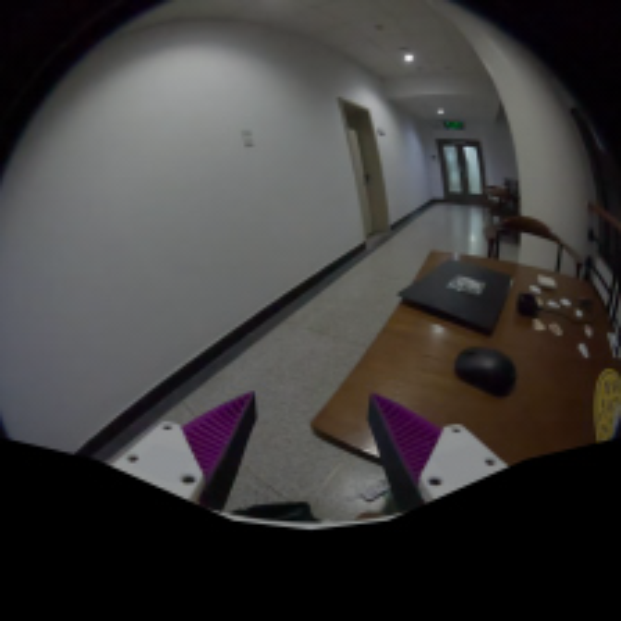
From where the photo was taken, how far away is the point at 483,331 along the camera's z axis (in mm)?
375

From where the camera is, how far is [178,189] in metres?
1.23

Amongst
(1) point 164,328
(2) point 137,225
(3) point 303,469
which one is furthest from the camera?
(1) point 164,328

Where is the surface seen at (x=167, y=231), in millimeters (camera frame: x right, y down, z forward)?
(-890, -486, 1261)

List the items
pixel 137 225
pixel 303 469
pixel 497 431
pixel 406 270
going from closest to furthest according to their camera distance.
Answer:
pixel 497 431 < pixel 303 469 < pixel 137 225 < pixel 406 270

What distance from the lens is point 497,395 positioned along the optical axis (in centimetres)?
25.6

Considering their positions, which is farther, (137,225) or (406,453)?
(137,225)

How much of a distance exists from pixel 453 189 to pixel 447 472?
24.444ft

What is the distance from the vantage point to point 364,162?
10.509ft

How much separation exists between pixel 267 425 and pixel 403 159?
16.132 ft

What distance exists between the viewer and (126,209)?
1.00m

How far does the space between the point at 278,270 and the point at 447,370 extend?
1.89 metres

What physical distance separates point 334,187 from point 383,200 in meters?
1.42

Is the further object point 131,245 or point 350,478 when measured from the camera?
point 131,245

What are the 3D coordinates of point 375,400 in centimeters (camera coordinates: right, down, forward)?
(3.9, 5.5, 13.6)

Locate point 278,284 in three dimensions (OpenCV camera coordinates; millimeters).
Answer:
(-286, -226, 2132)

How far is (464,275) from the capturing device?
1.805ft

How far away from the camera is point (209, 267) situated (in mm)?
1569

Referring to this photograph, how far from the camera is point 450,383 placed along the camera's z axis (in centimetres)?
30.6

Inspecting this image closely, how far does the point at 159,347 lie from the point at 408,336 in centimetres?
155.4

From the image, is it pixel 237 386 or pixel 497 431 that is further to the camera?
pixel 237 386

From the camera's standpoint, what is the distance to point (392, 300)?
199.4 cm

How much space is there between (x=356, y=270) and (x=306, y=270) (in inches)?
25.88
